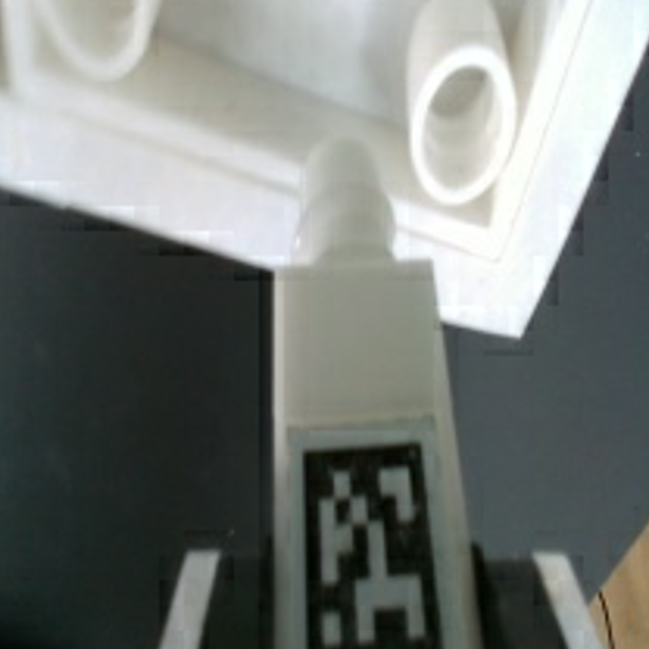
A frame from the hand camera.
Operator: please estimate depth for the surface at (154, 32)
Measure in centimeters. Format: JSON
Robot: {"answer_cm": 17.5}
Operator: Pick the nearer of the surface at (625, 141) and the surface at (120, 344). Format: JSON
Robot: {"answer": "surface at (625, 141)"}
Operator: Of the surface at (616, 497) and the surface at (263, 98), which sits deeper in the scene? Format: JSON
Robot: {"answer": "surface at (616, 497)"}
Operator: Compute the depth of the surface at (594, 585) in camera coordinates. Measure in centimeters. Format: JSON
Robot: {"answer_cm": 32.9}
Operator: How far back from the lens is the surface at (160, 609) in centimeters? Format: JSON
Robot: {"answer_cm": 34.7}
